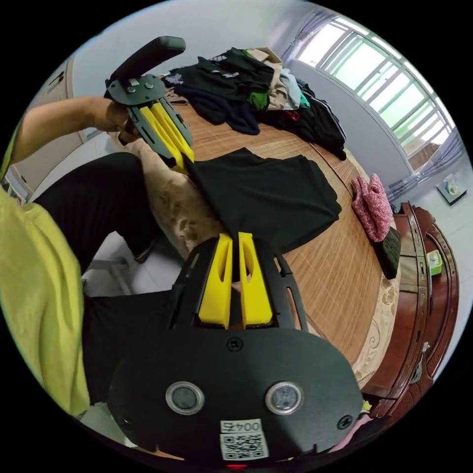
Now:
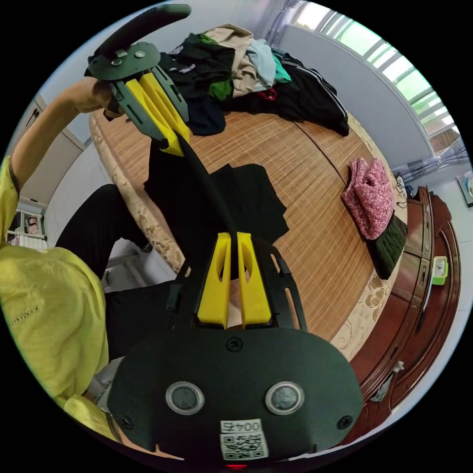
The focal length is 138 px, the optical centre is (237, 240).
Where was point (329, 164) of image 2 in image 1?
[339, 179]
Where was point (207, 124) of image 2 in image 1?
[245, 124]
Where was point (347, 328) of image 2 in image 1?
[374, 327]
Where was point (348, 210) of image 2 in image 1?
[357, 217]
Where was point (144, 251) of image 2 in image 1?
[137, 261]
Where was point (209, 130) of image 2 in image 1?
[247, 129]
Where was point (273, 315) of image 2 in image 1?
on the gripper
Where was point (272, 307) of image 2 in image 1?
on the gripper
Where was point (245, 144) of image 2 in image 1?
[278, 149]
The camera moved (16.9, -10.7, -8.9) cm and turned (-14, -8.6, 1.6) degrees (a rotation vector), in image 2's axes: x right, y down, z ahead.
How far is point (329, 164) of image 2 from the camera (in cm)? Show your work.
Match in image 1: (339, 179)
Lens distortion: too large to triangulate
Estimated depth ≈ 45.6 cm
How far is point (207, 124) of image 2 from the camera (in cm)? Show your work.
Match in image 1: (245, 124)
Lens distortion: too large to triangulate
Estimated depth ≈ 36.3 cm
